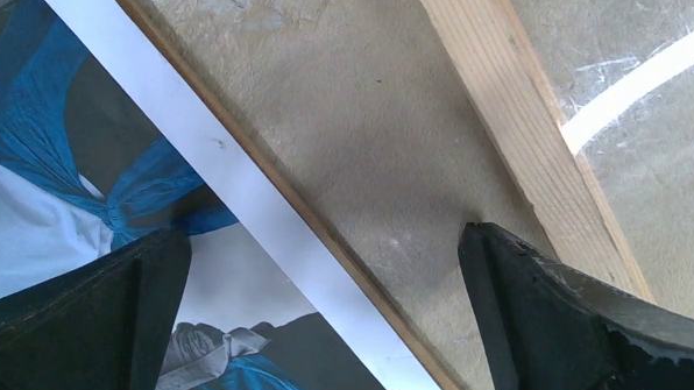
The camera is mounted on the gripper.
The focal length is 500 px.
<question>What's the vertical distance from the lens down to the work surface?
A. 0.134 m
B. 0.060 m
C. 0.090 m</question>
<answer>A. 0.134 m</answer>
